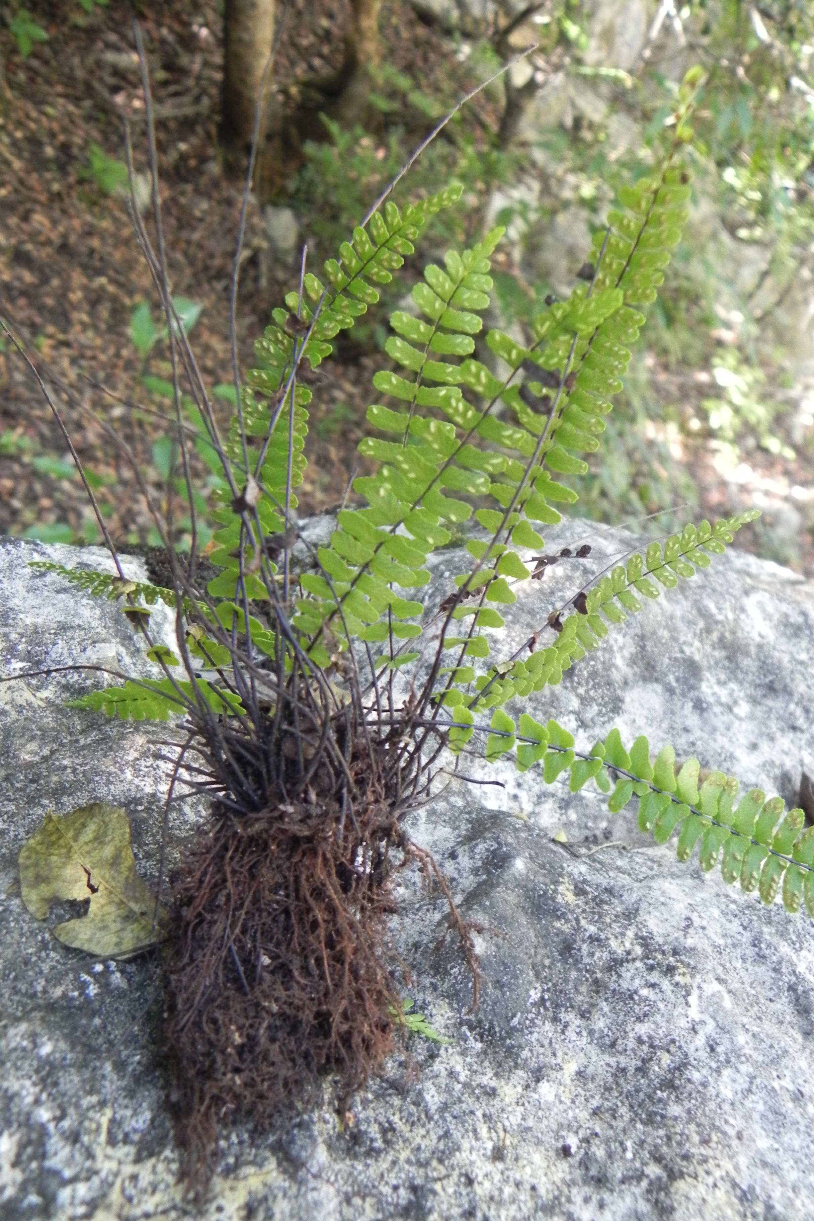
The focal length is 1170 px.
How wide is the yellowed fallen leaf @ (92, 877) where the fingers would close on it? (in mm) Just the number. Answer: 35
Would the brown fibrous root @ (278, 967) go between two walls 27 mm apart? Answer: no
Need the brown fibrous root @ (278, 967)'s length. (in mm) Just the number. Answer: 106
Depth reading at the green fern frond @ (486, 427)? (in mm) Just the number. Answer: 298
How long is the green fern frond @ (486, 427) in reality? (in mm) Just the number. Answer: 157
